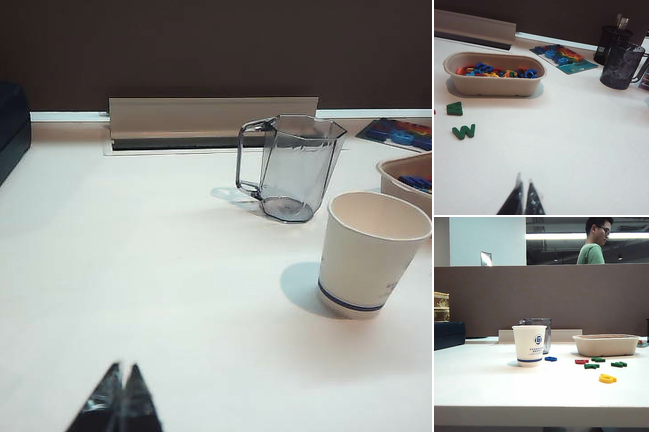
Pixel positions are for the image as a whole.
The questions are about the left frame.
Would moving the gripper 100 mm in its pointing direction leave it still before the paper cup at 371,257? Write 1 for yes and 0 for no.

1

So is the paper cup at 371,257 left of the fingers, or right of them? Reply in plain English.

Going by the photo, right.

